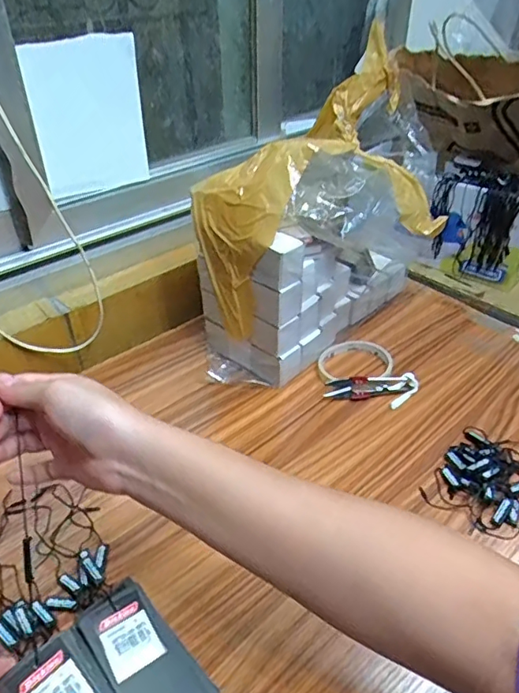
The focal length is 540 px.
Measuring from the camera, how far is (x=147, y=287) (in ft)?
2.308

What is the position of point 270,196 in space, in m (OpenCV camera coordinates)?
(0.011, -0.145, 0.522)

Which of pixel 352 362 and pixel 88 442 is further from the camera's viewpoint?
pixel 352 362

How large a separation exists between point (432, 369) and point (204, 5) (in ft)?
1.833

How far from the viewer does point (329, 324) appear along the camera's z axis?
0.667 meters

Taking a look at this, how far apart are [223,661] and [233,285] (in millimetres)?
353

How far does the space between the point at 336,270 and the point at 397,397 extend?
6.77 inches

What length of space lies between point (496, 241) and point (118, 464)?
62.0cm

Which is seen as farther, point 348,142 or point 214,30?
point 214,30

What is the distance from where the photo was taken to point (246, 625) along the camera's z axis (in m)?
0.417

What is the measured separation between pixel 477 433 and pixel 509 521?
10.7 cm

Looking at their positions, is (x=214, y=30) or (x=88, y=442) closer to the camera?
(x=88, y=442)

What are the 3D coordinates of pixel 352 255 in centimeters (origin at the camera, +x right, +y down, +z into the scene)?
(11.7, -11.5, 68.3)

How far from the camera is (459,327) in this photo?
28.60 inches

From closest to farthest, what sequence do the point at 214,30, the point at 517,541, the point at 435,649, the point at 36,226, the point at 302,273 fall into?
the point at 435,649 < the point at 517,541 < the point at 302,273 < the point at 36,226 < the point at 214,30

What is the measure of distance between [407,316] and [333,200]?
0.952 feet

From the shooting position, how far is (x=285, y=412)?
59.8cm

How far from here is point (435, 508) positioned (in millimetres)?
500

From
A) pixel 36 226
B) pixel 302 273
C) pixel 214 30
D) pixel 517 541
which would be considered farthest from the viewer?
pixel 214 30

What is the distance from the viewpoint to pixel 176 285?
721mm

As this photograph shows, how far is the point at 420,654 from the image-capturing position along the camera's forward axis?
280mm

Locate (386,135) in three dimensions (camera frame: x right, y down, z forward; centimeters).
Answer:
(16.9, -28.0, 71.6)

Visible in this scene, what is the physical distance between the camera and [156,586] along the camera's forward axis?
453 mm
